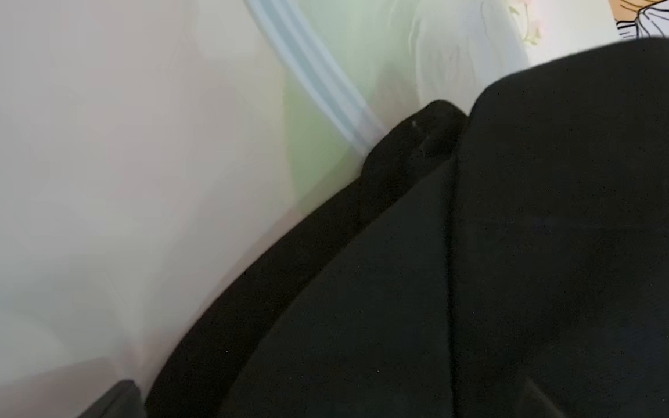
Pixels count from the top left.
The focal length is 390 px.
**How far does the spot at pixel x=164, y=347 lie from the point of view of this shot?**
0.113 m

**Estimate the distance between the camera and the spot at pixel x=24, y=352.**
0.093 m

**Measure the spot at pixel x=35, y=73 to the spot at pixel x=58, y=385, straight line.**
0.071 m

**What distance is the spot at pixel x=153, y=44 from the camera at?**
0.108 m

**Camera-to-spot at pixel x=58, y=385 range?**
0.097 m

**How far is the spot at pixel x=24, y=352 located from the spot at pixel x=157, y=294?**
0.030 m

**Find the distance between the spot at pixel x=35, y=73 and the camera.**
0.092 m

